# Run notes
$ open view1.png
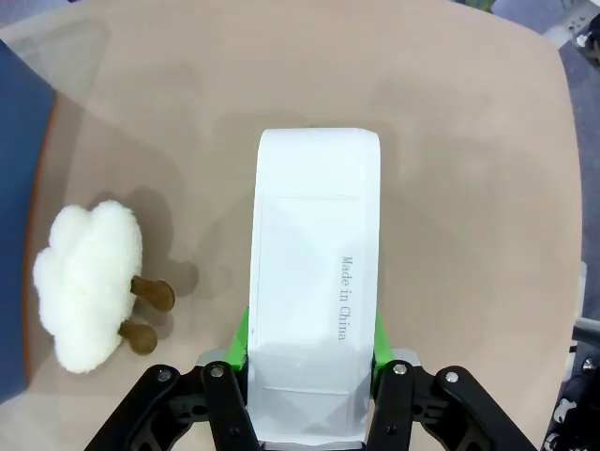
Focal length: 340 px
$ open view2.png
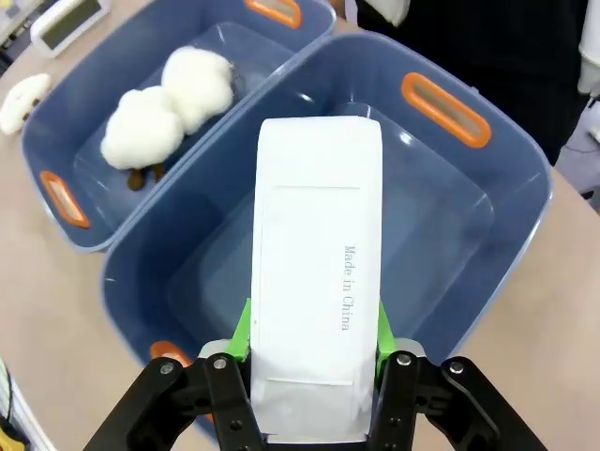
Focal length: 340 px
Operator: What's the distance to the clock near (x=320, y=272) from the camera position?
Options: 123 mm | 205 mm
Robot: 123 mm
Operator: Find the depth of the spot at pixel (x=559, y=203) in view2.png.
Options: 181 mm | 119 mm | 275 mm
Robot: 275 mm
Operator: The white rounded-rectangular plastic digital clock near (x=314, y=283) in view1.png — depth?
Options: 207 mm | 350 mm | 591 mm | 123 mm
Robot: 123 mm
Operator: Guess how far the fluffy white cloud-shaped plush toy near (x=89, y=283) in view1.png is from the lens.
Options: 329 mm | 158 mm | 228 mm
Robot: 158 mm
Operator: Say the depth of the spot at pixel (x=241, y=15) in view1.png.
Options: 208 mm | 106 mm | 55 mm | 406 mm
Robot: 208 mm
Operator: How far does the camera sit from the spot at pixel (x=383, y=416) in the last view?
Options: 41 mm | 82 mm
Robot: 82 mm
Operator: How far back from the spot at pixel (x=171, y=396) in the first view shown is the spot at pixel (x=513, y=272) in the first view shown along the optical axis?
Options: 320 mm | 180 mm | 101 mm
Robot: 101 mm
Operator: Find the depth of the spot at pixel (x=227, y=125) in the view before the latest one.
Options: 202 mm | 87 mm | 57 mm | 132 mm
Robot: 202 mm
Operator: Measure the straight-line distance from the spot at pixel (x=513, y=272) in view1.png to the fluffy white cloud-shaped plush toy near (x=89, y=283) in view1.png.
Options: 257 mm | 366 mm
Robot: 257 mm
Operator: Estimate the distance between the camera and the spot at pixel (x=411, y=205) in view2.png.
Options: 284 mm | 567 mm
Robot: 284 mm
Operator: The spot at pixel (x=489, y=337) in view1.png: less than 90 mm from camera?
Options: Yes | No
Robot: No
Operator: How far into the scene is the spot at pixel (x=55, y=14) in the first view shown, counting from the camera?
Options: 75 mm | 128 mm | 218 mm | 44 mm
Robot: 218 mm
